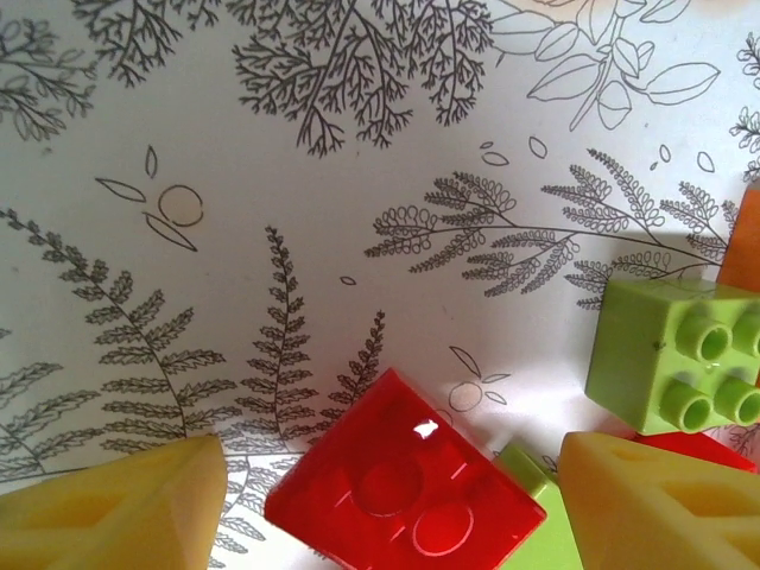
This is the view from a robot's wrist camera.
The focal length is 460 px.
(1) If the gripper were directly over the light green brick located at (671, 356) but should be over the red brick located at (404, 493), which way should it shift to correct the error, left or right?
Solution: left
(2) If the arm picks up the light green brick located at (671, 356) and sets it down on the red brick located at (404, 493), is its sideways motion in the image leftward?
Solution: yes
